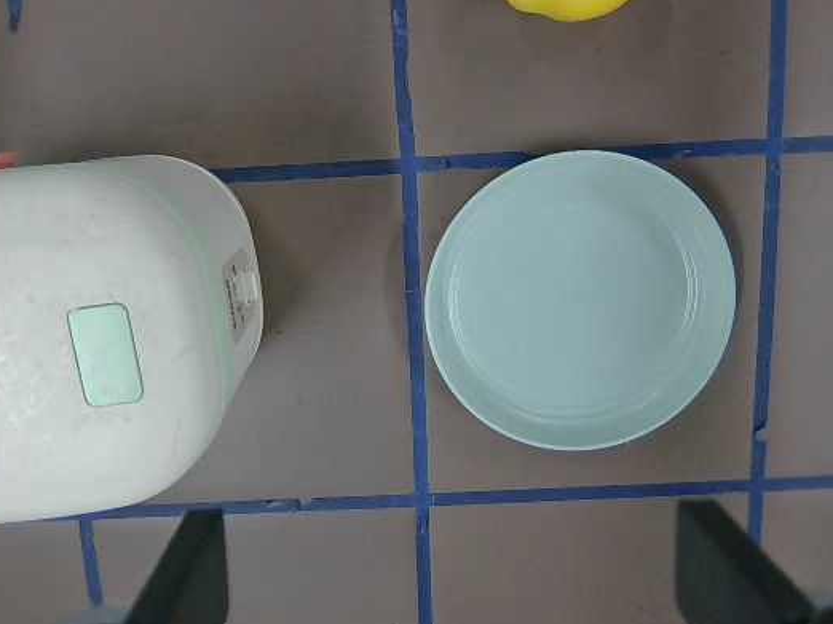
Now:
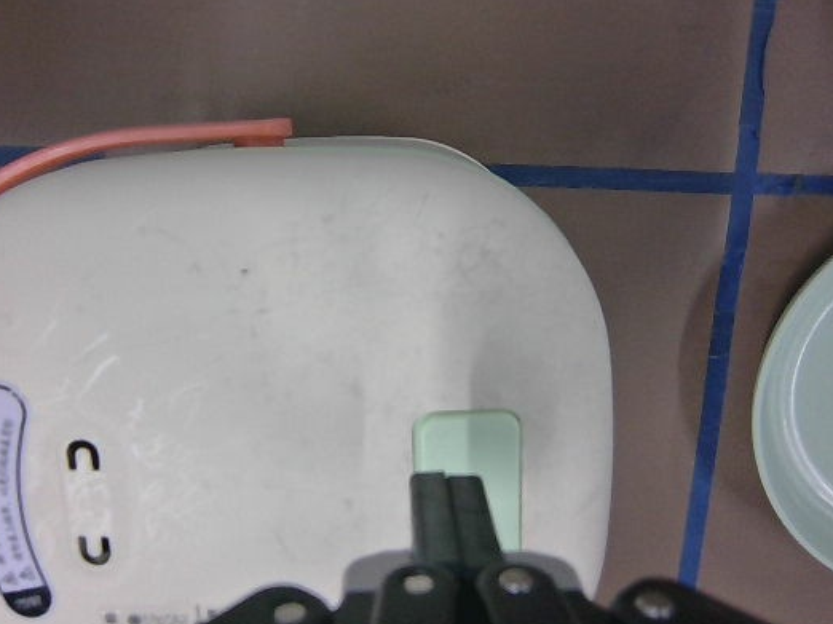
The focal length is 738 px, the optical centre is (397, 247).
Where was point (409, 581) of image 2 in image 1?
on the gripper
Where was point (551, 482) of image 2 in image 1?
[152, 343]
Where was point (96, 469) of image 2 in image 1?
out of view
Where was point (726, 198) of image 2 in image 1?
[398, 177]
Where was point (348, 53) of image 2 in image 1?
[119, 100]
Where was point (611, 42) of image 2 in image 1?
[299, 75]
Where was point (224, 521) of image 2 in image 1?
out of view
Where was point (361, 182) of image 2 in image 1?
[26, 184]
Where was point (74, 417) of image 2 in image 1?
out of view
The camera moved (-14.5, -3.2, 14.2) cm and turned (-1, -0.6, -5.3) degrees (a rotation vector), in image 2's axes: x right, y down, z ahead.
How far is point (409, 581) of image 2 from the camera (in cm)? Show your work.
Match in image 1: it moves with the camera, so can't triangulate
Estimated depth: about 11.4 cm
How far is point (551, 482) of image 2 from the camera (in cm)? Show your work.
Match in image 1: (152, 343)
Lens distortion: small
Corrected for the turn = (152, 343) rotated by (1, 0.6, 5.3) degrees = (154, 307)
Shift in x = 154 - 551 = -397 px
Pixels from centre = 154 - 397 = -243 px
Depth = (focal length * move right - pixels from centre * move ahead) / shift = (738 * (-14.5) - (-243) * 14.2) / (-397) = (-10701 - (-3450.6)) / (-397) = -7250.4 / (-397) = 18.3 cm
